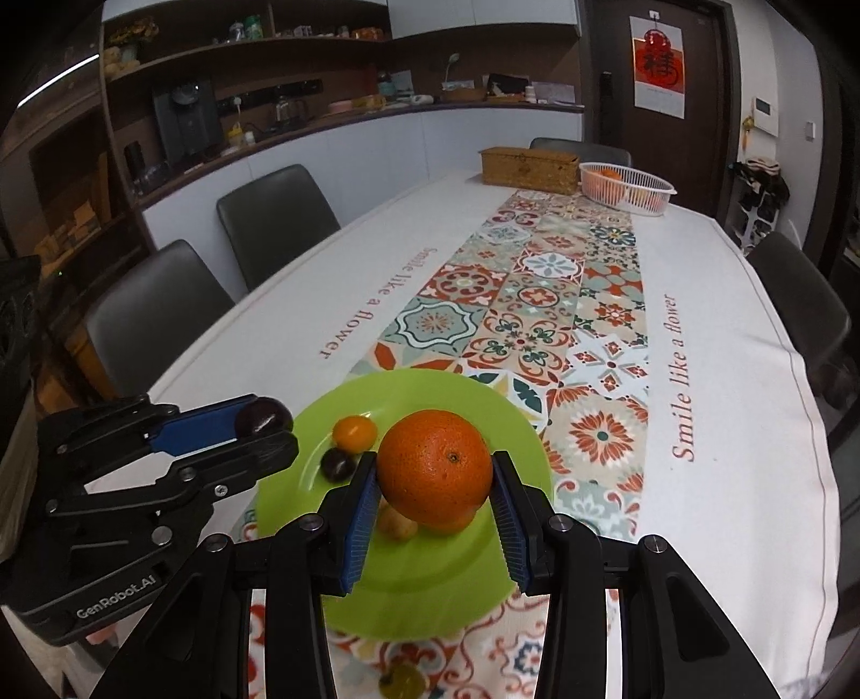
> With one ping from a sonar on the camera, would it pick up the echo off the smaller orange located at (x=353, y=433) after the one off the orange fruit located at (x=434, y=466)?
yes
> If pixel size alone were used to judge real size, would that method underestimate or overestimate the orange fruit located at (x=434, y=466) relative to the smaller orange located at (x=353, y=433)?
overestimate
